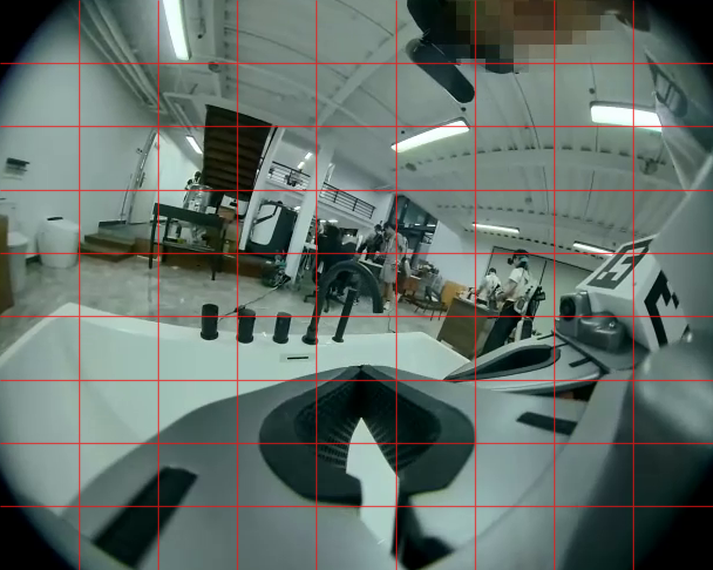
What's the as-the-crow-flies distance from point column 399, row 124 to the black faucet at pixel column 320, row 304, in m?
2.82
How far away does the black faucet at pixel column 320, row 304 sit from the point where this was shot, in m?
0.52
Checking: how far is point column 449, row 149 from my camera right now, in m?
2.11
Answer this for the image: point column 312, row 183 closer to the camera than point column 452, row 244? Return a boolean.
True
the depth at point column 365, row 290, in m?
3.82
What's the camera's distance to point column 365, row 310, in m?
2.95
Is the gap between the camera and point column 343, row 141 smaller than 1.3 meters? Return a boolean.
False
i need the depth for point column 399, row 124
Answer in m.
1.97
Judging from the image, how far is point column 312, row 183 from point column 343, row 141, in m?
1.04
